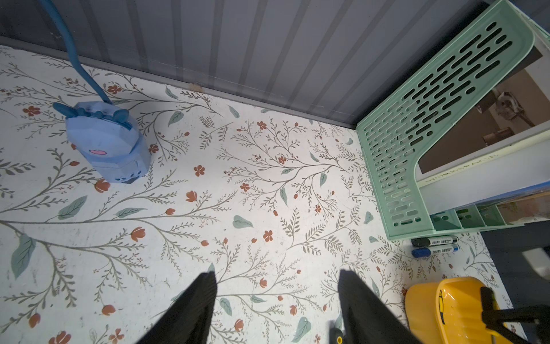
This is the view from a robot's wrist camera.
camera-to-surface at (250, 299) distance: 252 millimetres
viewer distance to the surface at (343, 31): 302 millimetres
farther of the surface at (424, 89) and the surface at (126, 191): the surface at (424, 89)
